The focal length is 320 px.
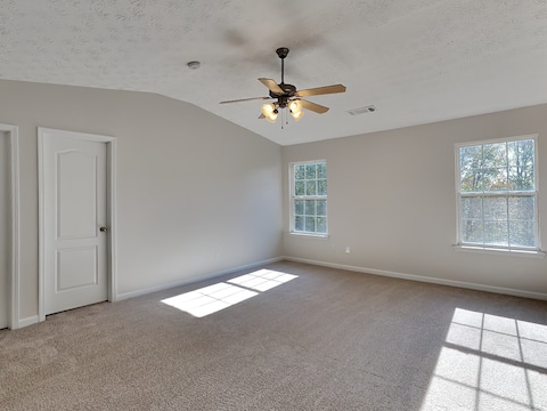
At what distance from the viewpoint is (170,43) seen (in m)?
2.83

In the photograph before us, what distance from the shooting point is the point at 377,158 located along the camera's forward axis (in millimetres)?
5454

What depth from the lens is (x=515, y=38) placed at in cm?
292

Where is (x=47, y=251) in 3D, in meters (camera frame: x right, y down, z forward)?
(-2.59, 0.53, 3.46)

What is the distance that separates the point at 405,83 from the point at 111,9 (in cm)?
319

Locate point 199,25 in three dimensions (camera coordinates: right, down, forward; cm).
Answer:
(-62, -149, 259)

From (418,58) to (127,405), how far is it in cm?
391

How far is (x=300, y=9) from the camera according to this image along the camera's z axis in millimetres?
2500

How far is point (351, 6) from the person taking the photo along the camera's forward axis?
2.50 metres

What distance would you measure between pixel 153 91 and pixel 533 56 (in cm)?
428

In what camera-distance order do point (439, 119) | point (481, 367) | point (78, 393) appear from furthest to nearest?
point (439, 119) → point (481, 367) → point (78, 393)

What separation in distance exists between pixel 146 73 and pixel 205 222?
2.38m

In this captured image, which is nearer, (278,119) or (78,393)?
(78,393)

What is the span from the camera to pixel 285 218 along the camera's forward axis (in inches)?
265

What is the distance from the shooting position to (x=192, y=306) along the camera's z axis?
381 centimetres

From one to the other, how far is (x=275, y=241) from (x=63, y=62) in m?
4.65

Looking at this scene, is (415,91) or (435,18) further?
(415,91)

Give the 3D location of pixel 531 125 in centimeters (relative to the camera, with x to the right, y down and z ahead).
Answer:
(324, -102, 421)

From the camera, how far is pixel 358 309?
3764mm

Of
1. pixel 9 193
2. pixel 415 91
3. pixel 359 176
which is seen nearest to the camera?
pixel 9 193

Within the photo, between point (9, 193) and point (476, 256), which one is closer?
point (9, 193)

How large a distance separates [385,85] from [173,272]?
3.81m

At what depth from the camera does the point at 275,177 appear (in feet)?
21.3
